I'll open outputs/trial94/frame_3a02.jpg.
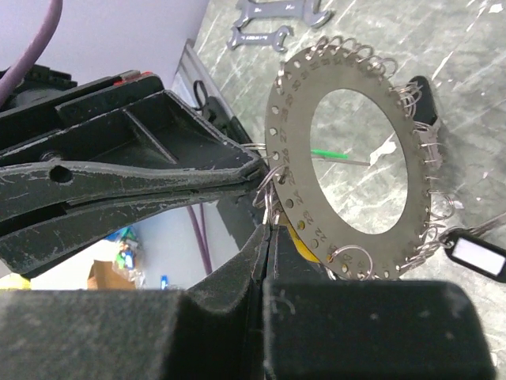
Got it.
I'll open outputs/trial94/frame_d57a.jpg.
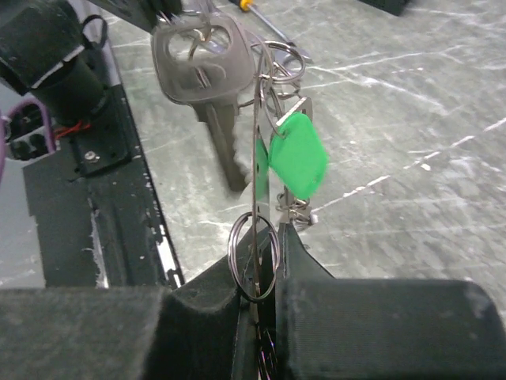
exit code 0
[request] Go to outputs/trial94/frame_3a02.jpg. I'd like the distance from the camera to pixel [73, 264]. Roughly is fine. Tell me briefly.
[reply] The picture puts pixel [73, 264] at a depth of 298 cm.
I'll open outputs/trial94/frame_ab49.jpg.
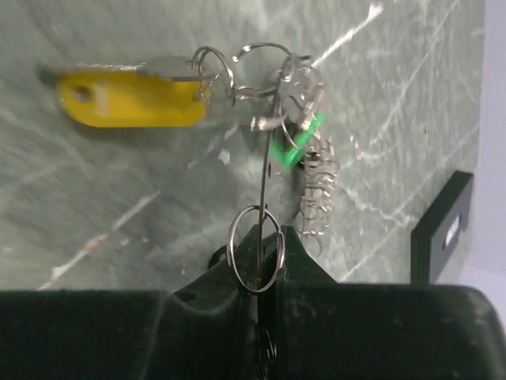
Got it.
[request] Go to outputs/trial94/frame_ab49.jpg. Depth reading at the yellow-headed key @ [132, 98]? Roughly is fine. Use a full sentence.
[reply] The yellow-headed key @ [132, 98] appears at a camera distance of 12 cm.
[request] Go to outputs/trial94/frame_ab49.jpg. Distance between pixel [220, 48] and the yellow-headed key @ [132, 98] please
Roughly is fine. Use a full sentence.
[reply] A straight line from pixel [220, 48] to the yellow-headed key @ [132, 98] would be 6 cm long.
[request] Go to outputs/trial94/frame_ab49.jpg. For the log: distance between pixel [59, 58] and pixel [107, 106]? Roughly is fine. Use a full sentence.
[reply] Pixel [107, 106] lies at a distance from pixel [59, 58] of about 2 cm.
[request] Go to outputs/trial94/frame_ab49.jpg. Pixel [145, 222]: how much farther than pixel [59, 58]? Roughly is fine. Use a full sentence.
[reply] The depth gap between pixel [59, 58] and the farther pixel [145, 222] is 3 cm.
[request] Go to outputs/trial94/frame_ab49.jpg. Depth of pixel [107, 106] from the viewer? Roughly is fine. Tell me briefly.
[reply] The distance between the lens and pixel [107, 106] is 12 cm.
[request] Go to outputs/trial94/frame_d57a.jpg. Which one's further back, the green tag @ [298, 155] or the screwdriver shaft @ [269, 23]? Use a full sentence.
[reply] Of the green tag @ [298, 155] and the screwdriver shaft @ [269, 23], the one farther from the camera is the screwdriver shaft.
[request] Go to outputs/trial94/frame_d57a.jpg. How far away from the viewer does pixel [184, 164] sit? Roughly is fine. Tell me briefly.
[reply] The distance from the camera to pixel [184, 164] is 37 cm.
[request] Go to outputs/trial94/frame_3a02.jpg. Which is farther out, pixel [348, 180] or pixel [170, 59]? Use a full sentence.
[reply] Of pixel [348, 180] and pixel [170, 59], the one with the larger depth is pixel [170, 59].
